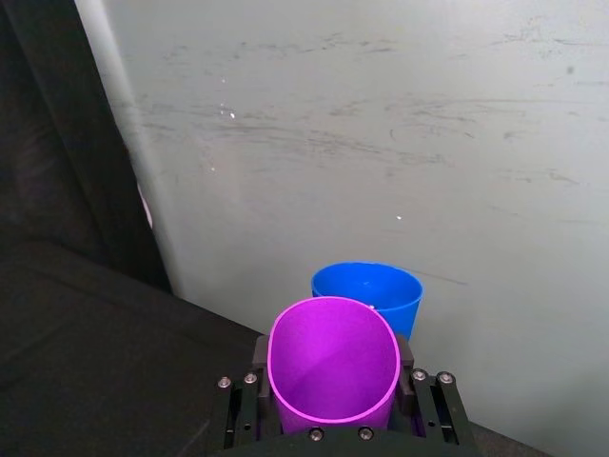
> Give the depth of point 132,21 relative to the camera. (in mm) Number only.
716
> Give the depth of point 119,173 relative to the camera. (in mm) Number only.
810
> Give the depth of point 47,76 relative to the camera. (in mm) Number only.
650
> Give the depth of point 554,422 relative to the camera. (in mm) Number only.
581
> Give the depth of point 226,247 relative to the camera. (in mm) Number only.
876
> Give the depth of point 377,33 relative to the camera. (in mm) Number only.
472
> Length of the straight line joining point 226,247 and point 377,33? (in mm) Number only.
567
